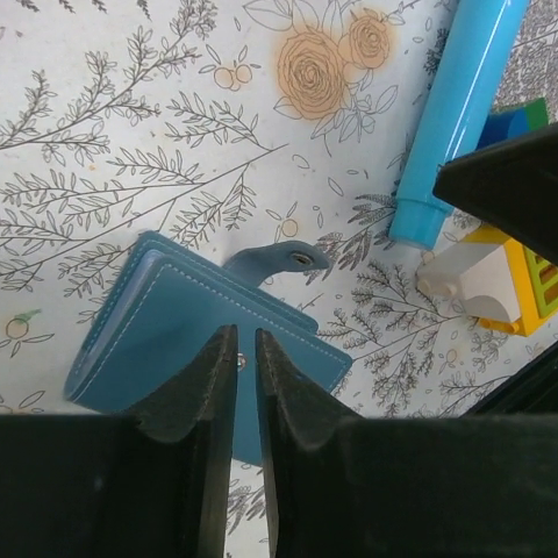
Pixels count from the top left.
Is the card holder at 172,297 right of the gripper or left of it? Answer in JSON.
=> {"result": "left"}
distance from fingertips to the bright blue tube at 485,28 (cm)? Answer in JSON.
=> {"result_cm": 21}
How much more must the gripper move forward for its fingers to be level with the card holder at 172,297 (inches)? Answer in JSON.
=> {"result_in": 1}
